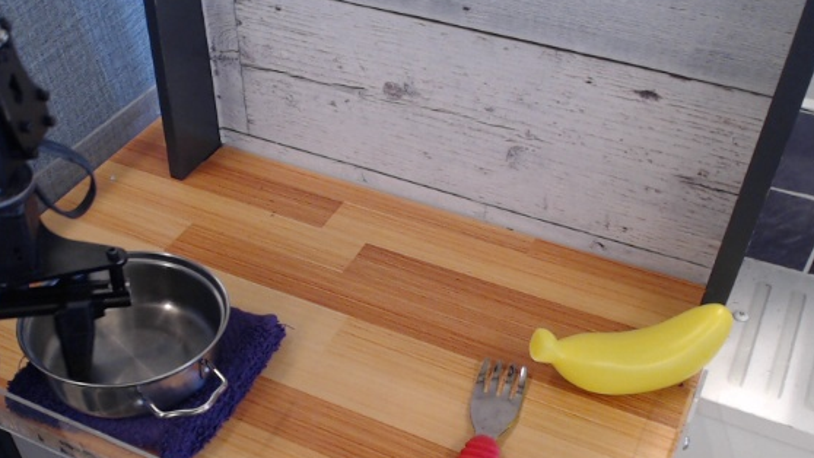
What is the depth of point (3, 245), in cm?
37.3
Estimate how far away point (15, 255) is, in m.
0.38
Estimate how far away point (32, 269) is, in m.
0.39
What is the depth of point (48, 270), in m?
0.39
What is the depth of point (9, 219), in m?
0.36
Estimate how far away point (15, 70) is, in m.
0.34
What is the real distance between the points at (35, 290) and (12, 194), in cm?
6.5
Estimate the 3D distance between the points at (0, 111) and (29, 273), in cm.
8.0
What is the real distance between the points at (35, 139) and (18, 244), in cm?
4.5
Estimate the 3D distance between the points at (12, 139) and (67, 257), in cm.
6.5
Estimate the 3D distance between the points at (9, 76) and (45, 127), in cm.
4.2
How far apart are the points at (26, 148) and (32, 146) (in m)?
0.006
